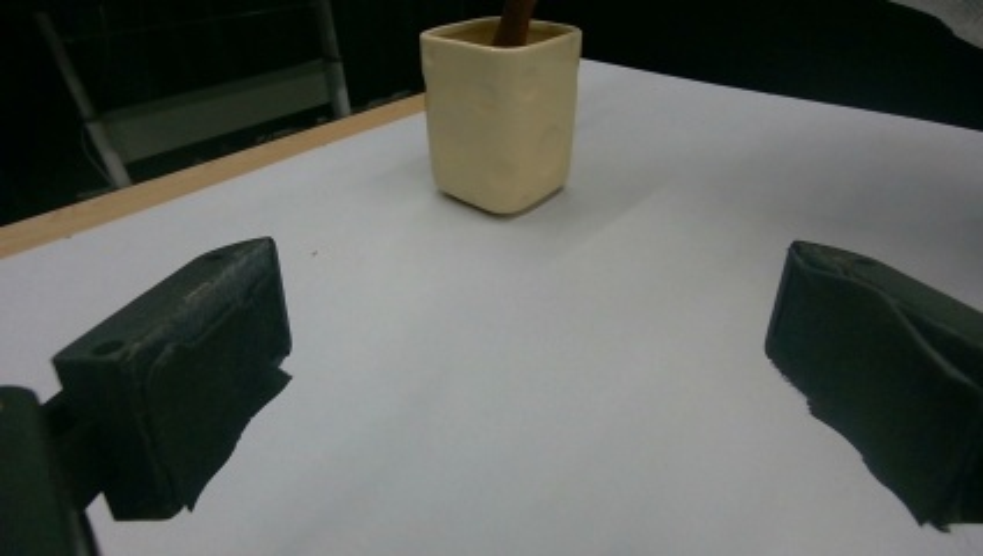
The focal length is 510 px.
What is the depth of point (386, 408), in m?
0.22
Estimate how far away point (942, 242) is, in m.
0.32
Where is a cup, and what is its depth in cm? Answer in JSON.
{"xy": [499, 89], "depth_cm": 29.0}
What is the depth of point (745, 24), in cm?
59.9
